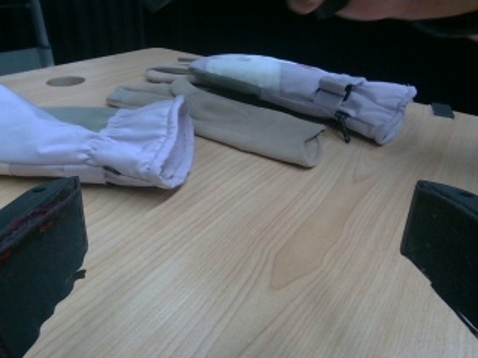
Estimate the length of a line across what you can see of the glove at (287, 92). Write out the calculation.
True size ~ 22.7 cm
Endpoints: (191, 72), (402, 116)
Size in the image = sqrt((402 - 191)**2 + (116 - 72)**2) = 216 px
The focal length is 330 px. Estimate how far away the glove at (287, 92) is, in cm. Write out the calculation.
Depth = focal length * true size / size in the image = 330 * 22.7 / 216 = 34.7 cm
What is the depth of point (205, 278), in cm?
16.5
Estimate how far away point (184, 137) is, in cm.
24.5
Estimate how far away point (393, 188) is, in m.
0.240
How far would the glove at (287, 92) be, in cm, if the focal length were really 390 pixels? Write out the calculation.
Depth = focal length * true size / size in the image = 390 * 22.7 / 216 = 41.0 cm
